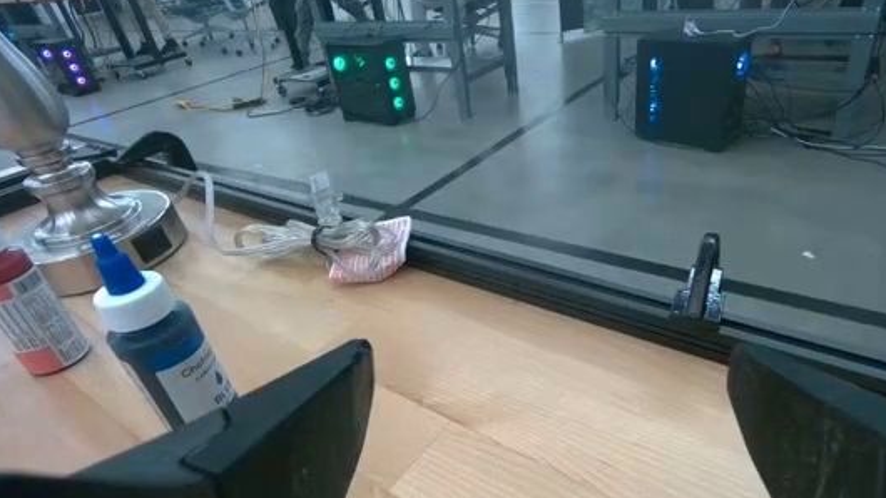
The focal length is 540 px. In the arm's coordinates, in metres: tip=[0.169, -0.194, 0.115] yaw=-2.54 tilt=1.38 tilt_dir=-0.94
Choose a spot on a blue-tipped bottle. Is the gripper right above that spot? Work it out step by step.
Blue-tipped bottle: at (156, 338)
Going straight down, the gripper lands: below the image
Offset right in the image ≈ -0.168 m
Offset up in the image ≈ 0.103 m
Image right, in the arm's axes = (cos(yaw), sin(yaw)) = (cos(-2.54), sin(-2.54)) = (-0.824, -0.566)
Image up, in the arm's axes = (-sin(yaw), cos(yaw)) = (0.566, -0.824)
Move = offset right * image right + offset up * image up = -0.168 * (-0.824, -0.566) + 0.103 * (0.566, -0.824) = (0.197, 0.010) m
Target = tip + move = (0.169, -0.194) + (0.197, 0.010) = (0.366, -0.184) m
Distance to move = sqrt(0.197^2 + 0.010^2) = 0.197 m
Lined up (within 0.02 m)? 0.197 >= 0.02, so no
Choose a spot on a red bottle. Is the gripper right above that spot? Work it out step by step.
Red bottle: at (10, 293)
Going straight down, the gripper lands: below the image
Offset right in the image ≈ -0.313 m
Offset up in the image ≈ 0.186 m
Image right, in the arm's axes = (cos(yaw), sin(yaw)) = (cos(-2.54), sin(-2.54)) = (-0.824, -0.566)
Image up, in the arm's axes = (-sin(yaw), cos(yaw)) = (0.566, -0.824)
Move = offset right * image right + offset up * image up = -0.313 * (-0.824, -0.566) + 0.186 * (0.566, -0.824) = (0.363, 0.024) m
Target = tip + move = (0.169, -0.194) + (0.363, 0.024) = (0.532, -0.170) m
Distance to move = sqrt(0.363^2 + 0.024^2) = 0.364 m
Lined up (within 0.02 m)? 0.364 >= 0.02, so no
